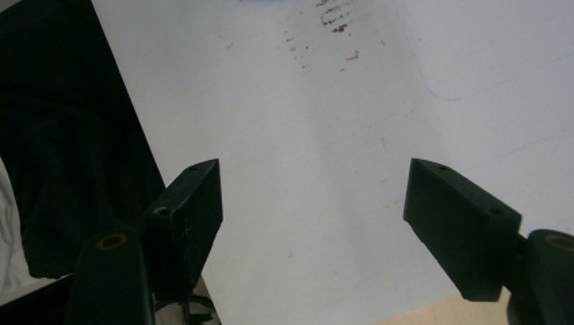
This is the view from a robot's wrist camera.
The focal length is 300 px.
Looking at the spot at pixel 466,263 and the spot at pixel 372,233, what sits nearer the lens is the spot at pixel 466,263.
The scene depth at the spot at pixel 352,67 is 0.31m.
The camera sees the spot at pixel 563,146 at a depth of 0.31m.
The camera's distance to the spot at pixel 354,198 comes out to 0.32m.
The estimated depth of the spot at pixel 271,285 from the camera is 0.33m.
The spot at pixel 352,171 has a depth from the camera of 0.32m.
